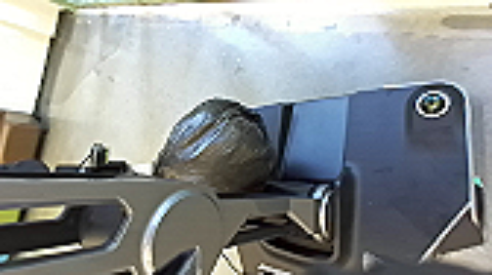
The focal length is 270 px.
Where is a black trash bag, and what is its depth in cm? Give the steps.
Pixel: (218, 156)
Opposite edges: (172, 132), (274, 159)
Size in the image = √((274 − 172)² + (159 − 132)²) = 106 px
Physical size ≈ 21.9 cm
Depth = focal length × physical size / size in the image = 270 × 21.9 / 106 = 55.8 cm
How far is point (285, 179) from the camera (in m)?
0.71
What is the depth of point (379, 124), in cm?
57.9
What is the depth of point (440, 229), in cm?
47.3
